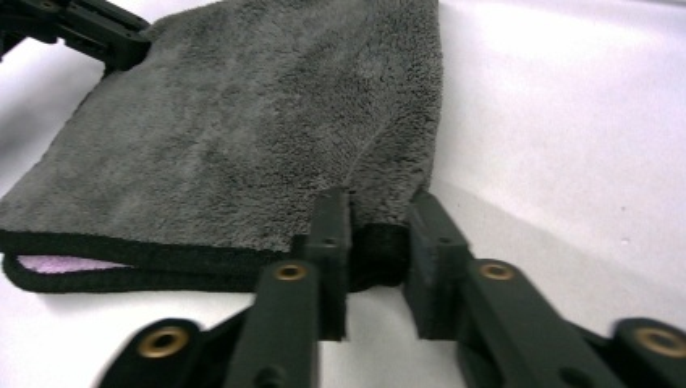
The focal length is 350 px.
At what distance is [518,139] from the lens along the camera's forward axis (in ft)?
0.394

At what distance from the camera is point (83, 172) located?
0.159 m

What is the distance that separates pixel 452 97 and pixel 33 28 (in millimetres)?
214

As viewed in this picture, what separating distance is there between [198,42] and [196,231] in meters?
0.131

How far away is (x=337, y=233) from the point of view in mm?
76

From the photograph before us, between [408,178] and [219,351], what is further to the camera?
[408,178]

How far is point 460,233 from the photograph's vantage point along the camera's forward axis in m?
0.072

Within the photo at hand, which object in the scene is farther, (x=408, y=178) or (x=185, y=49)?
(x=185, y=49)

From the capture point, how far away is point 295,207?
0.101 m

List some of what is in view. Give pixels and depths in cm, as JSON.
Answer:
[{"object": "towel", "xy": [245, 122], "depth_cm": 14.1}]

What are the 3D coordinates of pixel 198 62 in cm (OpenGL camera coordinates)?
(-7.6, 6.9, -18.3)

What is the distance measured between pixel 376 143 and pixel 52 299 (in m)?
0.165

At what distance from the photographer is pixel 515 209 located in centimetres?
10.9

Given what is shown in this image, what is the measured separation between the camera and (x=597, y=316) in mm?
89

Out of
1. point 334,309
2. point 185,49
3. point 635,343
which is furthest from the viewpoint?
point 185,49

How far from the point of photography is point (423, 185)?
0.303 ft

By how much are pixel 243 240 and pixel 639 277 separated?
0.106m

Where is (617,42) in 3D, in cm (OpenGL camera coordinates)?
(9.9, 5.4, -12.5)
